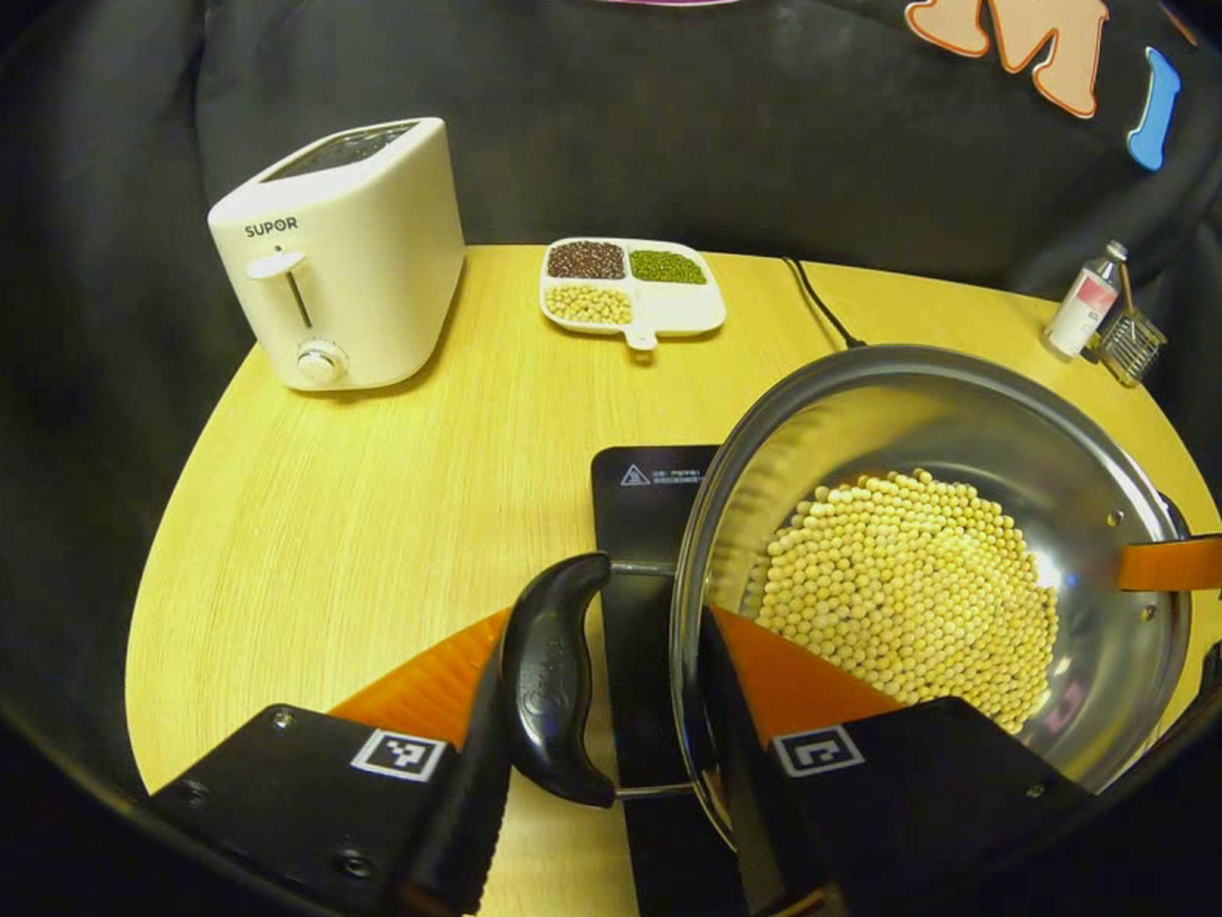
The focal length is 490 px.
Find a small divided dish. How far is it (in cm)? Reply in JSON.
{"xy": [674, 305], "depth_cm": 40.5}
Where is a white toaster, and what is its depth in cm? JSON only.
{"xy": [336, 231], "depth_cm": 22.6}
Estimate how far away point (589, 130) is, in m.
0.40
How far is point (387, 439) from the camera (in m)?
0.29
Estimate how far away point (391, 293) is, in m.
0.27
